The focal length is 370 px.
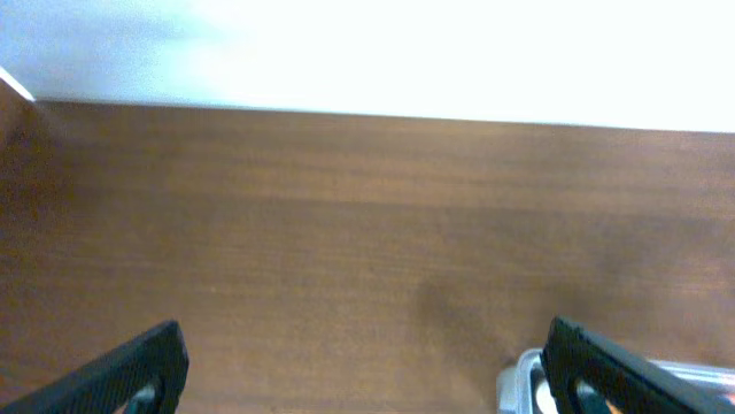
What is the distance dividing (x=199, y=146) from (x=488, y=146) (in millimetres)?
415

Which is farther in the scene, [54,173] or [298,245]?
[54,173]

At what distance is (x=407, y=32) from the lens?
440mm

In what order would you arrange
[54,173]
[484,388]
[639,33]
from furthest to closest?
[54,173] → [639,33] → [484,388]

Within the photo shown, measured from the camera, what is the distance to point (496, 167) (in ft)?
1.709

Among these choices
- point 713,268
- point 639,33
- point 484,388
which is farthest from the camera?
point 713,268

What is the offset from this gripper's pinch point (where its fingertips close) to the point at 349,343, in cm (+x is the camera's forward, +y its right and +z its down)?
(31.8, -2.0, 11.6)

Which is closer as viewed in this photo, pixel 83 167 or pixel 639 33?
pixel 639 33

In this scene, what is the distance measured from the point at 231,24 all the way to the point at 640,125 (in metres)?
0.592

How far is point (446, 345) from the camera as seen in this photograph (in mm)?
413

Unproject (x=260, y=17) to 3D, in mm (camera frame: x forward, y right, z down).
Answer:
(434, -127, -222)

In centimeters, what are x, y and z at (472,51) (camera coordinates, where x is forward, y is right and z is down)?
(45.7, 12.8, -19.3)

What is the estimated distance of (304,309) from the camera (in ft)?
1.408

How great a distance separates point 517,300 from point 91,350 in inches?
19.05

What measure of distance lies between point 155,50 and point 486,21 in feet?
1.365

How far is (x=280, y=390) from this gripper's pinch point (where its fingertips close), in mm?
348

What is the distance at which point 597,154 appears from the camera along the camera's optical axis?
0.533 meters

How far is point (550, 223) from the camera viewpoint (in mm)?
483

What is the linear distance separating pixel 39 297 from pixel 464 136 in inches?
22.68

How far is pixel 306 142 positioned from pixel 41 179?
0.362 meters

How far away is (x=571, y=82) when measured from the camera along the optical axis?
1.610 feet

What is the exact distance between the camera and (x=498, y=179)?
51.2 centimetres

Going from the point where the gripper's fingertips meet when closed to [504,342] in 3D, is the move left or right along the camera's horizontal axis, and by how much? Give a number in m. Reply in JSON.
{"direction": "right", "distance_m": 0.153}

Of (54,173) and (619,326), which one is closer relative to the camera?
(619,326)

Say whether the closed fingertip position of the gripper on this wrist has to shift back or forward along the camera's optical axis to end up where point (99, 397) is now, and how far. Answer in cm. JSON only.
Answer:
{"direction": "back", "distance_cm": 2.9}

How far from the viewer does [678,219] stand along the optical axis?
1.602 ft

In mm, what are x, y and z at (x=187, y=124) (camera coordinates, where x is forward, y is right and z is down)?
(548, -267, -123)
